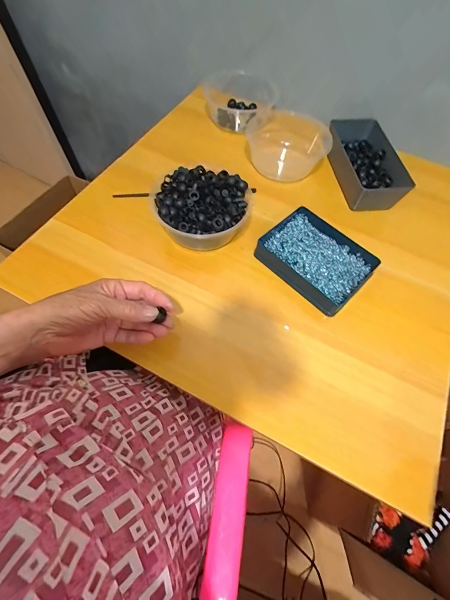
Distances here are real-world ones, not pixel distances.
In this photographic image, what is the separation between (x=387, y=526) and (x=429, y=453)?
0.40 meters

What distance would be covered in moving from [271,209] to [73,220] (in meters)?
0.32

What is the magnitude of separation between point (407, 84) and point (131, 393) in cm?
71.0

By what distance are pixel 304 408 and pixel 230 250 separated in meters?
0.24

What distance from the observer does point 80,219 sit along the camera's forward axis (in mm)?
454

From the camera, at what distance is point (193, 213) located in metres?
0.41

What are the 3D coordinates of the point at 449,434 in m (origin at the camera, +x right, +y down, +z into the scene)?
(0.561, 0.335, 0.724)

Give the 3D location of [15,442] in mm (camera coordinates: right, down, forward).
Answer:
(-141, 96, 195)

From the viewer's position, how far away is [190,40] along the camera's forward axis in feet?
3.27

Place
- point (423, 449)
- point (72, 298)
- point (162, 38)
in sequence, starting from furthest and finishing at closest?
1. point (162, 38)
2. point (423, 449)
3. point (72, 298)

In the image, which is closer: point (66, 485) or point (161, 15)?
point (66, 485)

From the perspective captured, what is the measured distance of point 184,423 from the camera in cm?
34.2

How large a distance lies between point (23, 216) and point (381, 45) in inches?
35.10

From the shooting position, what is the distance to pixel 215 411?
16.10 inches

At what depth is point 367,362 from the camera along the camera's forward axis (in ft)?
1.20

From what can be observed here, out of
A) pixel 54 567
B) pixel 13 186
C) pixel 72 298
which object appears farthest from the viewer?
pixel 13 186

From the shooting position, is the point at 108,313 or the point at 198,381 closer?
the point at 108,313

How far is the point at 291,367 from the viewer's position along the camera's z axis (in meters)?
0.36

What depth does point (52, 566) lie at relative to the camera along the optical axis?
0.15 metres

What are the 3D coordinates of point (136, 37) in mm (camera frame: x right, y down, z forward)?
(-267, -788, 871)

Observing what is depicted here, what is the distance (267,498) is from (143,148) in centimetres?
81.2

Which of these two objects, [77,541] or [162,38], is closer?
[77,541]

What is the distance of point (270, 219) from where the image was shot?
47.4cm
